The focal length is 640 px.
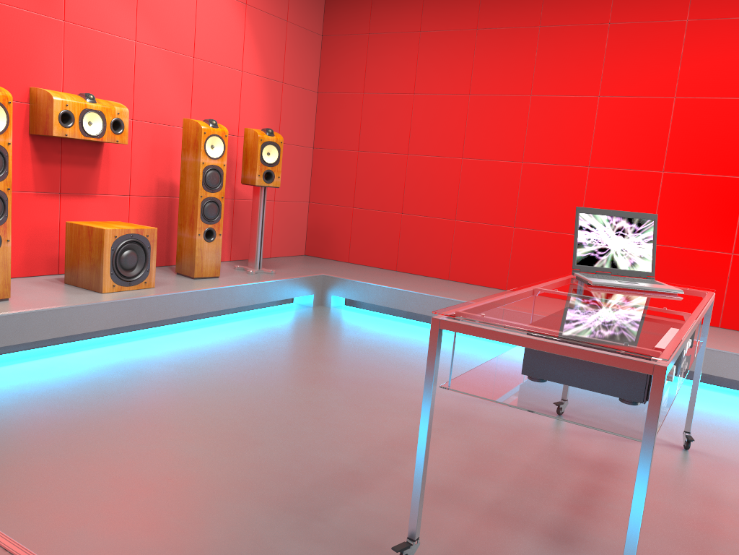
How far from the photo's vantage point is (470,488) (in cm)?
219

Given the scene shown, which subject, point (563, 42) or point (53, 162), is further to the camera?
point (563, 42)

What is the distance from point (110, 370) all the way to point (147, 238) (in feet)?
3.15

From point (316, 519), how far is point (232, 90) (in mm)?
3847

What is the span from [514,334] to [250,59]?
4209mm

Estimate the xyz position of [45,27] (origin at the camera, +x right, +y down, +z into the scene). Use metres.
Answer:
(-1.85, -1.42, 3.64)

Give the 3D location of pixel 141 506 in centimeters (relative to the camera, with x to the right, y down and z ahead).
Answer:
(-67, 67, 187)

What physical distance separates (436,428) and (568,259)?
253 cm

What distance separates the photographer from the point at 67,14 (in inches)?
147

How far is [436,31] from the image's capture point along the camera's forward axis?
520cm

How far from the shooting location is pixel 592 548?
188 centimetres

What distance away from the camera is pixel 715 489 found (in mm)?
2359

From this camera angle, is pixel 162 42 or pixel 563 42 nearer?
pixel 162 42

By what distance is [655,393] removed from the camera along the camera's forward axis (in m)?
1.35

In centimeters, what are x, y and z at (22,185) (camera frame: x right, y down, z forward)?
(-199, -53, 368)

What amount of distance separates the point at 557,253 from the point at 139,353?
120 inches

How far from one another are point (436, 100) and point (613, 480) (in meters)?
3.64

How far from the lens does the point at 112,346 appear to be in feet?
11.2

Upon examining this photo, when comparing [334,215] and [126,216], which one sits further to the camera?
[334,215]

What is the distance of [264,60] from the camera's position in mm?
5195

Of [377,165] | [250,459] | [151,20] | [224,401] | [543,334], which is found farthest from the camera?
[377,165]

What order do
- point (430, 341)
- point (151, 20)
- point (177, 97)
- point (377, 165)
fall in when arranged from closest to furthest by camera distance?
point (430, 341)
point (151, 20)
point (177, 97)
point (377, 165)

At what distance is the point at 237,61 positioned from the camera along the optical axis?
16.2 ft
